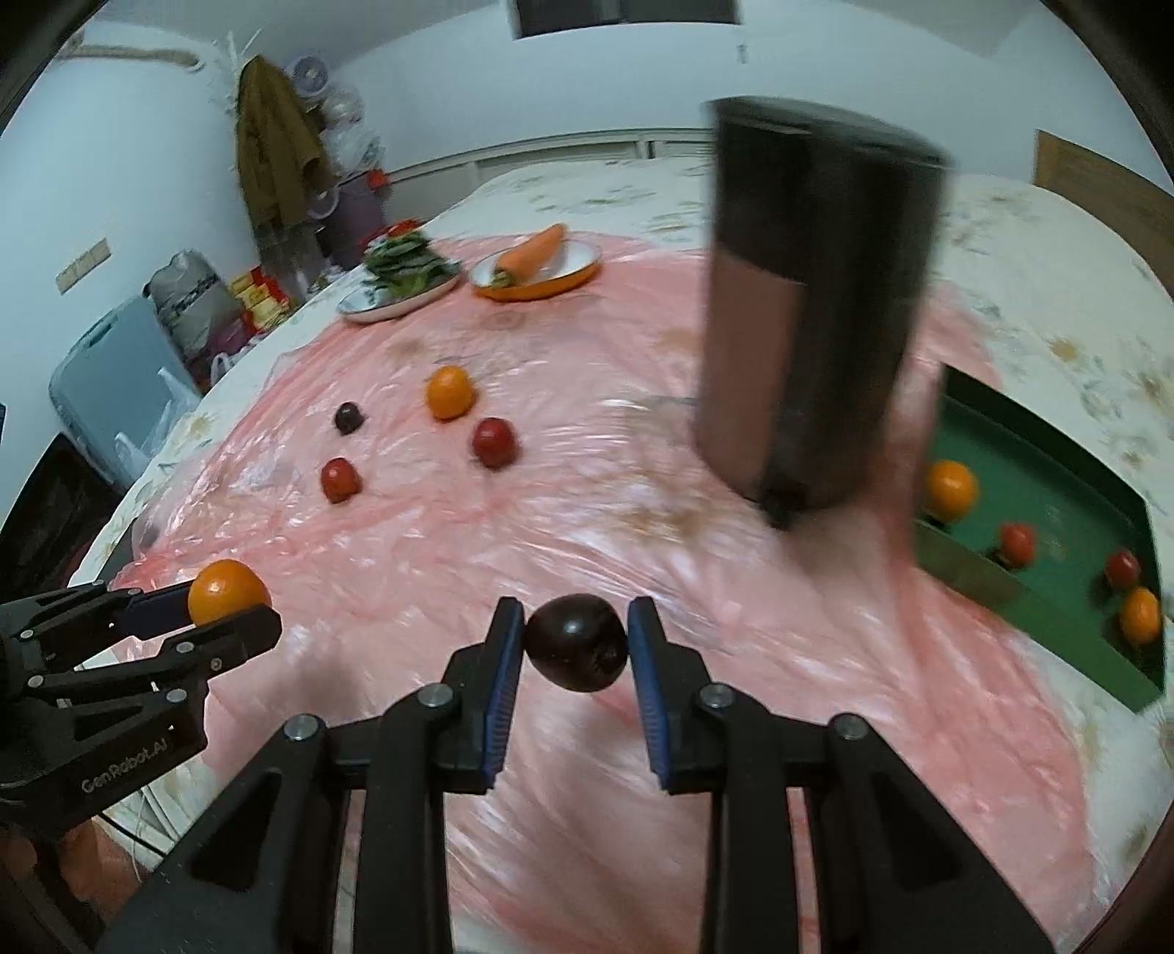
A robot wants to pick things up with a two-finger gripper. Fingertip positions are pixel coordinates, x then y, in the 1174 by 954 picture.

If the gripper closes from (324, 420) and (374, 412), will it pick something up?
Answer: Yes

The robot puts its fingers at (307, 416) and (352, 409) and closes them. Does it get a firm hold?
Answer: No

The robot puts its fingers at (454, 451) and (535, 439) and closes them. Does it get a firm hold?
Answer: Yes

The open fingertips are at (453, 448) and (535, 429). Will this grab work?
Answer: Yes

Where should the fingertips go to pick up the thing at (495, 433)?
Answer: [[459, 450], [530, 434]]

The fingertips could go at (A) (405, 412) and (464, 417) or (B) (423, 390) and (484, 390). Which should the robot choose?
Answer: B

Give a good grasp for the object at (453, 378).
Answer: [[415, 407], [483, 381]]

